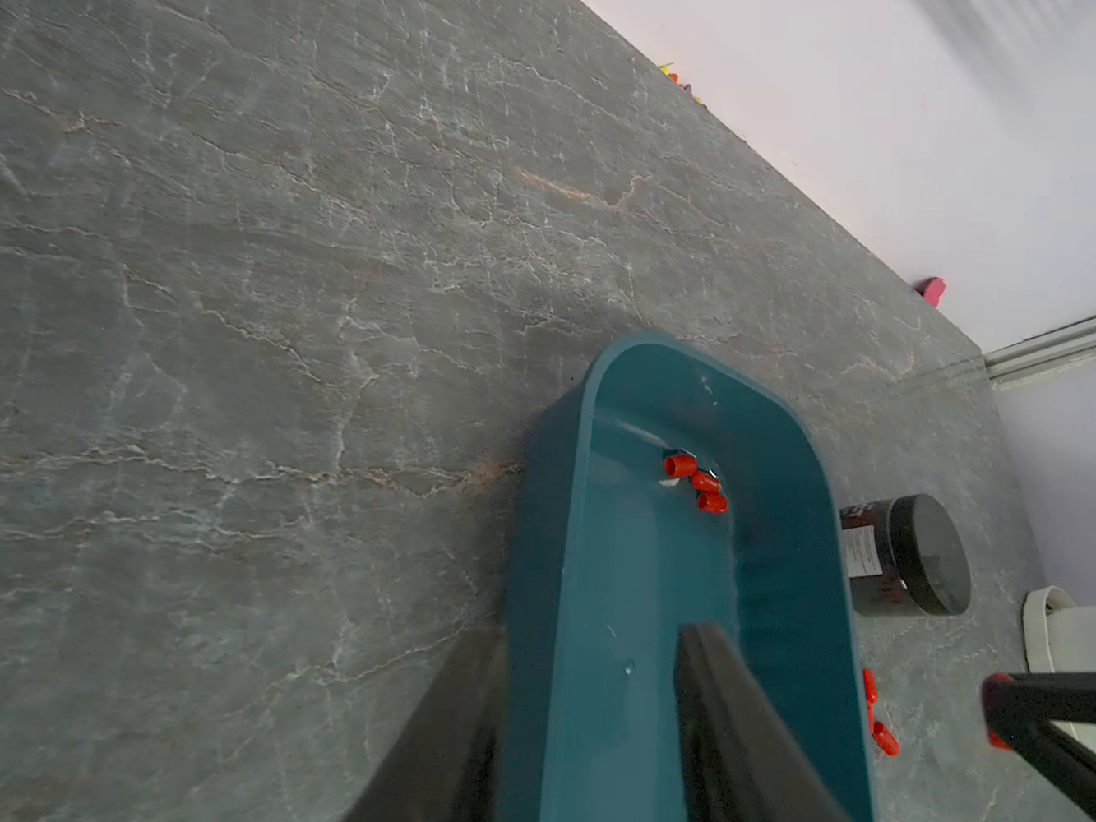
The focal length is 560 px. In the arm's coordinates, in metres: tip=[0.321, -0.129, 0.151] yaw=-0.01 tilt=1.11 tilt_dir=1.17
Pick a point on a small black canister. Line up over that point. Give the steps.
Small black canister: pixel (901, 547)
Going straight down, the gripper lands at: (337, 663)
Error right in the image ≈ 0.313 m
Error up in the image ≈ 0.059 m
Image right, in the arm's axes = (cos(yaw), sin(yaw)) = (cos(-0.01), sin(-0.01)) = (1.000, -0.010)
Image up, in the arm's axes = (-sin(yaw), cos(yaw)) = (0.010, 1.000)
Move = error right · image right + error up · image up = 0.313 · (1.000, -0.010) + 0.059 · (0.010, 1.000) = (0.314, 0.056) m
New position = tip + move = (0.321, -0.129) + (0.314, 0.056) = (0.635, -0.073) m
Length of the move = √(0.314² + 0.056²) = 0.319 m
Already lined up (within 0.02 m)? 0.319 ≥ 0.02, so no
